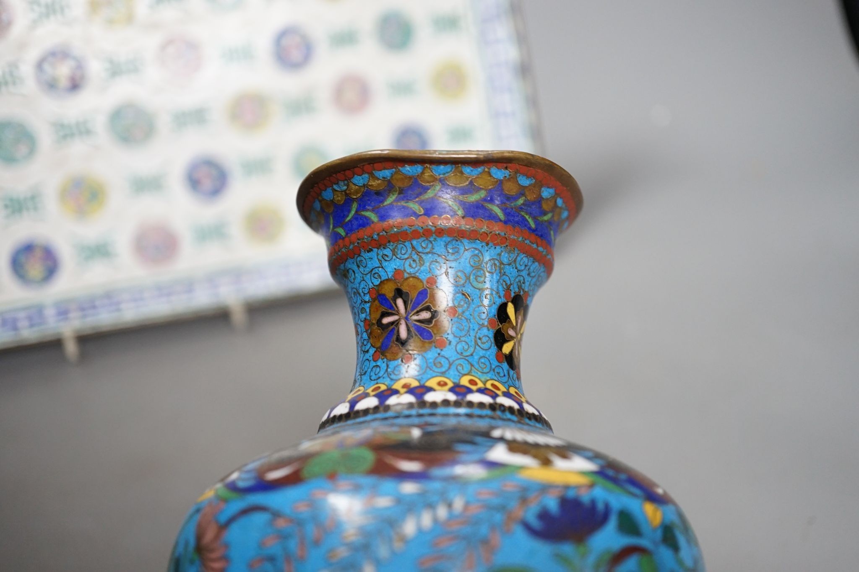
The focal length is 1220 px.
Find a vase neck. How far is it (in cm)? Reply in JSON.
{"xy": [439, 280], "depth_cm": 36.5}
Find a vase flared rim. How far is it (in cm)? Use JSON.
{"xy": [437, 159], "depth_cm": 35.9}
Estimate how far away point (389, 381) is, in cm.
36.0
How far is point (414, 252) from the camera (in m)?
0.366
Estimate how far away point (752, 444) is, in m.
0.492
